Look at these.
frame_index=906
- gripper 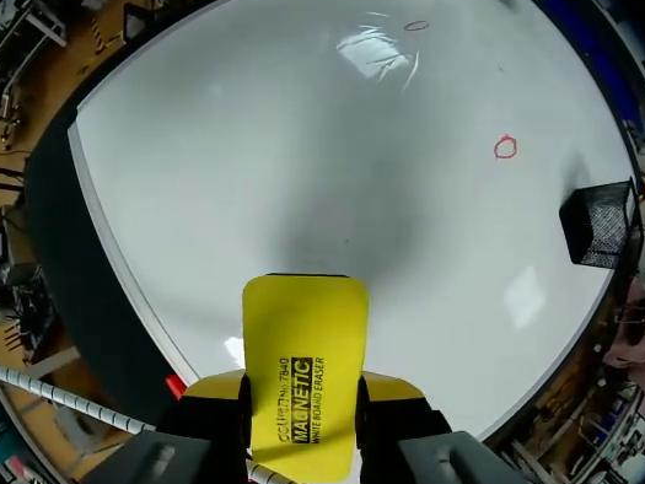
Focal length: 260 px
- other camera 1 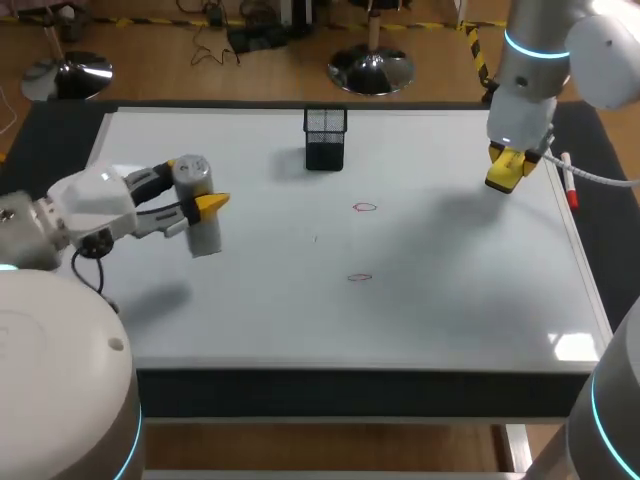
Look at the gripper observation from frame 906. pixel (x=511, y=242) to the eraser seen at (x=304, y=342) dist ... 0.213 m
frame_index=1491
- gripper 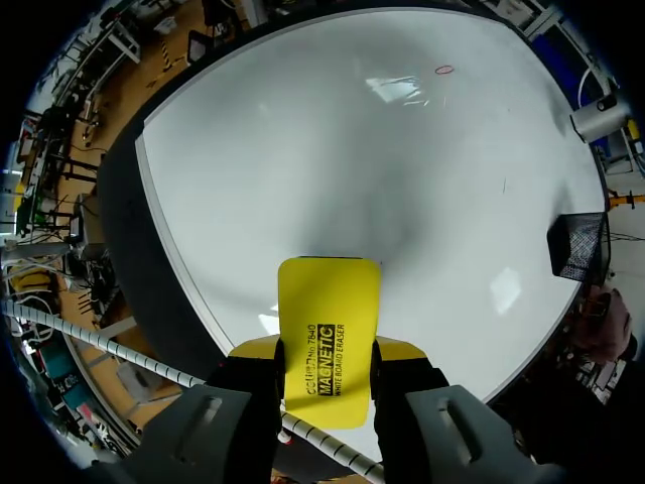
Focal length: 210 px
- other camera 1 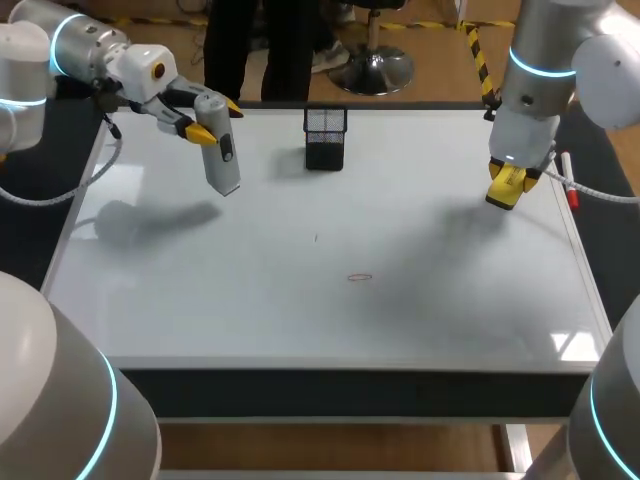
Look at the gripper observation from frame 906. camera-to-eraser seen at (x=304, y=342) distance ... 0.088 m
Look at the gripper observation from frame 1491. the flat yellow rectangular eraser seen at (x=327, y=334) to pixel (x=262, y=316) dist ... 0.106 m
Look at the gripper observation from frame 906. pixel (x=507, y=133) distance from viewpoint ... 0.195 m
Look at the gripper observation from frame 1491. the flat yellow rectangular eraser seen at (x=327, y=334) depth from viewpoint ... 0.089 m
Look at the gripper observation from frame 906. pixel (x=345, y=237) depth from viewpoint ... 0.184 m
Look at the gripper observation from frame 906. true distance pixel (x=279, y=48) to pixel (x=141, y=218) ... 0.190 m
